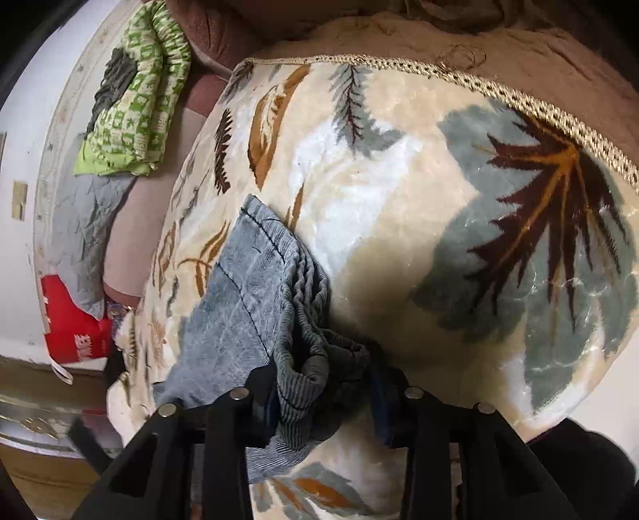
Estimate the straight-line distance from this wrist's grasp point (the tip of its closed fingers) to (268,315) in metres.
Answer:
0.044

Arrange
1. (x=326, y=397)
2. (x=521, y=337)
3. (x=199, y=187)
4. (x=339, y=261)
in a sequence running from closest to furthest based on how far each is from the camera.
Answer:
(x=521, y=337) → (x=326, y=397) → (x=339, y=261) → (x=199, y=187)

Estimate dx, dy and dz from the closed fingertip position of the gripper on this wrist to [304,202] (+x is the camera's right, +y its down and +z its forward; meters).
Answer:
(-0.013, -0.090, 0.034)

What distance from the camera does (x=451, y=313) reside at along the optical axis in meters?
0.093

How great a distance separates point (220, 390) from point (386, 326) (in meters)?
0.151

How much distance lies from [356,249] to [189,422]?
4.38 inches

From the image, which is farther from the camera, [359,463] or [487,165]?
[359,463]

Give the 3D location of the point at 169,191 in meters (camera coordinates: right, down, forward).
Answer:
(-0.404, -0.234, 0.524)

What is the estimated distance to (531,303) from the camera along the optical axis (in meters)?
0.072

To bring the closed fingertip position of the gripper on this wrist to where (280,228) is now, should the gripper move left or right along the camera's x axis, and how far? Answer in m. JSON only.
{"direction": "left", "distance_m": 0.028}

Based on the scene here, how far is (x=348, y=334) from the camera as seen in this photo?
12.4cm

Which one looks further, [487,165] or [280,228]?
[280,228]

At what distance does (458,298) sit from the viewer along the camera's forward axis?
91mm

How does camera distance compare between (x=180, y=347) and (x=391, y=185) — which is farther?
(x=180, y=347)

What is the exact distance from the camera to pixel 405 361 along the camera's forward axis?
0.340 feet

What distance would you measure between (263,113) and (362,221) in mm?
219

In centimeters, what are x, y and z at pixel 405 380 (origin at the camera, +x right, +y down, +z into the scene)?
(3.2, 3.8, 8.5)

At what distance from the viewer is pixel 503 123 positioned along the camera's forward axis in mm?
77

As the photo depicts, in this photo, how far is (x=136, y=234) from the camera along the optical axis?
0.549 meters

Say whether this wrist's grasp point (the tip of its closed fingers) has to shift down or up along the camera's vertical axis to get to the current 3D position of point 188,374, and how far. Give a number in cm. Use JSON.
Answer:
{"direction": "down", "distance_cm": 6.5}

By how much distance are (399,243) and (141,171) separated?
61.8 centimetres

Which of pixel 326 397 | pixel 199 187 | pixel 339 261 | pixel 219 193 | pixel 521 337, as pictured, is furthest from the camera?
pixel 199 187

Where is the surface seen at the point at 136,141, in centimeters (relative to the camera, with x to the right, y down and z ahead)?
(-40.2, -30.0, 35.0)

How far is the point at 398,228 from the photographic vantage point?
0.372 feet

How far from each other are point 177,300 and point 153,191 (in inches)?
15.39

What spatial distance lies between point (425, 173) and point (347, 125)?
0.249 feet

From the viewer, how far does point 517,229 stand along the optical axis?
0.077m
